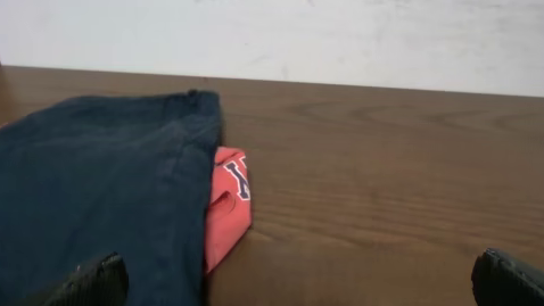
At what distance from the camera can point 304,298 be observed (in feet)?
0.906

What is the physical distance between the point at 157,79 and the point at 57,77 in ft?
0.532

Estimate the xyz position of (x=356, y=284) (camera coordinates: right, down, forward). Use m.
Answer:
(0.066, 0.102, 0.285)

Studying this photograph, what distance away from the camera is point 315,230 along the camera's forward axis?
335mm

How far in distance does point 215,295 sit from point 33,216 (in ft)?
0.486

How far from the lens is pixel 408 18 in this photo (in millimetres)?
535

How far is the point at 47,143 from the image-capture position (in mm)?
368

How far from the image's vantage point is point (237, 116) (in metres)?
0.514

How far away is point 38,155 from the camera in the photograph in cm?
34.7

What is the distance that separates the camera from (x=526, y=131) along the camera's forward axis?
48.0cm

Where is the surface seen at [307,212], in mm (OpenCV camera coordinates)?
(35, 56, 353)

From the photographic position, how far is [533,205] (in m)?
0.356

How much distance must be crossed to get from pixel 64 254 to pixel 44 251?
0.55 inches

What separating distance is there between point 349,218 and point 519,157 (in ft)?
0.825

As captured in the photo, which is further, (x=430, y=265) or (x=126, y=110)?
(x=126, y=110)

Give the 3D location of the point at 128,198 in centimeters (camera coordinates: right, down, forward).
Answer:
(-10.9, 3.5, 29.4)

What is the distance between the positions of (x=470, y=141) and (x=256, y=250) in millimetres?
321

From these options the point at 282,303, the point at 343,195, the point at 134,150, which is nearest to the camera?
the point at 282,303

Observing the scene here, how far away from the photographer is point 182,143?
0.345 meters

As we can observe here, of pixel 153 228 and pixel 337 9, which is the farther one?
pixel 337 9

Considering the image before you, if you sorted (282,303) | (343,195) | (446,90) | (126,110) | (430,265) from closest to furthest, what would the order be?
(282,303) → (430,265) → (343,195) → (126,110) → (446,90)

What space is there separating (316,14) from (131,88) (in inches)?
12.18
